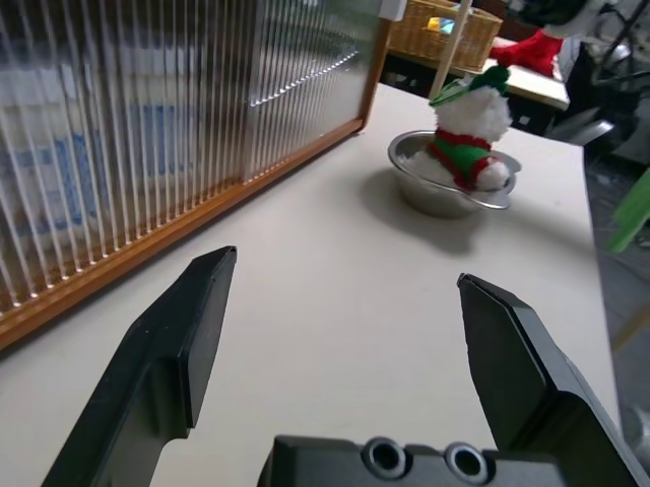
the toy @ x=469, y=142 depth value - 15.1 inches
camera depth of pixel x=138, y=155 - 8.9 inches
range to pixel x=413, y=151 - 17.2 inches
closer: the wicker basket @ x=447, y=24 or pixel x=122, y=183 - Pixel x=122, y=183
the toy @ x=469, y=142 ↔ the wicker basket @ x=447, y=24 distance - 25.4 inches
pixel x=591, y=240 depth (from camera) - 16.0 inches
